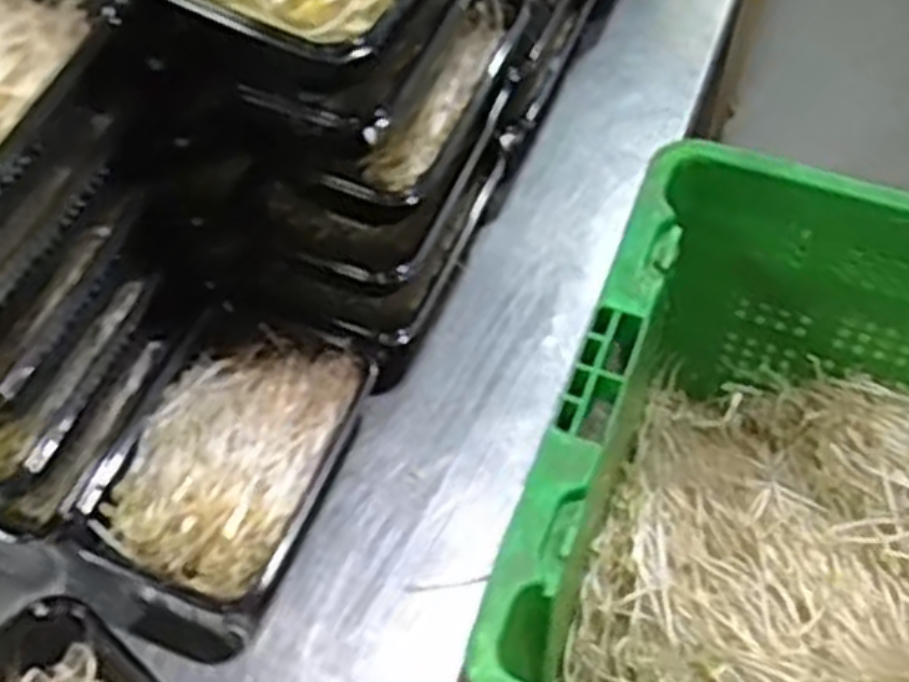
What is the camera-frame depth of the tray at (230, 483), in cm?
68.5
